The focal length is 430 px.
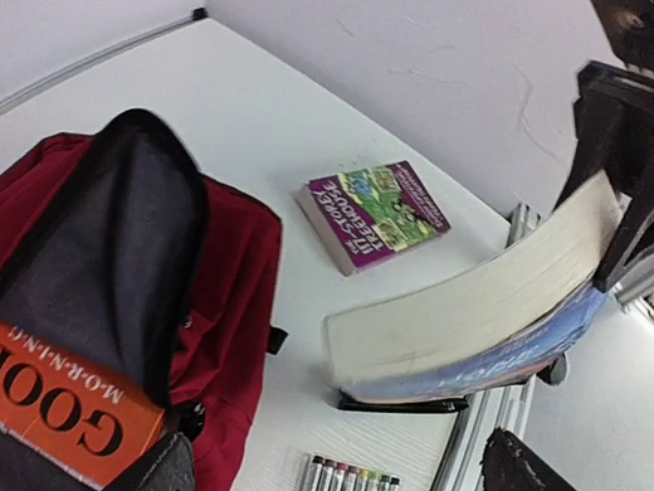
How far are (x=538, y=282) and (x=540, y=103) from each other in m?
0.587

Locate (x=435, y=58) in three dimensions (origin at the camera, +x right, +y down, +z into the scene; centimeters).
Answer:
(17.9, -31.0, 64.9)

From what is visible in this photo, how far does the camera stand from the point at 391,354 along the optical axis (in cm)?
14.6

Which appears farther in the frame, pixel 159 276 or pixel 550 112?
pixel 550 112

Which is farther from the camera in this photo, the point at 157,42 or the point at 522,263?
the point at 157,42

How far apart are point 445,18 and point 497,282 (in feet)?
1.969

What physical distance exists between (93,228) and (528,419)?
537 mm

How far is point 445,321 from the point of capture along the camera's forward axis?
0.482 ft

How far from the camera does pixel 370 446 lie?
41.0cm

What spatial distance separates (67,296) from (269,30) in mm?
676

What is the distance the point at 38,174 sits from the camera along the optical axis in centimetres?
30.3

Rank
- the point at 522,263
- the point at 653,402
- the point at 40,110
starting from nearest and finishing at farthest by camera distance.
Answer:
the point at 522,263 < the point at 40,110 < the point at 653,402

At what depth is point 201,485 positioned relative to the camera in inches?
10.70

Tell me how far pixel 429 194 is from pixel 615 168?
0.456 m

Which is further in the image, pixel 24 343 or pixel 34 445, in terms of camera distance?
pixel 24 343

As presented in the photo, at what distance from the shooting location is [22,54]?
0.462 metres

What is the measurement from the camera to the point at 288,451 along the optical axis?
0.378m

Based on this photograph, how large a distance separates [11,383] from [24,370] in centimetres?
1.4

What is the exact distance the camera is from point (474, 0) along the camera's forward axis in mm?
559

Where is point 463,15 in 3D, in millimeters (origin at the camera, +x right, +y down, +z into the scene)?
(213, -361, 584)

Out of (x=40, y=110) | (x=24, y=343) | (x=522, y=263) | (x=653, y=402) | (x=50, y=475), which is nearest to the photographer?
(x=522, y=263)

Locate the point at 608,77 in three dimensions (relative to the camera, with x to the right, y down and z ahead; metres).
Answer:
(0.146, -0.087, 0.178)

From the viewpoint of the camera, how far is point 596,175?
0.164m
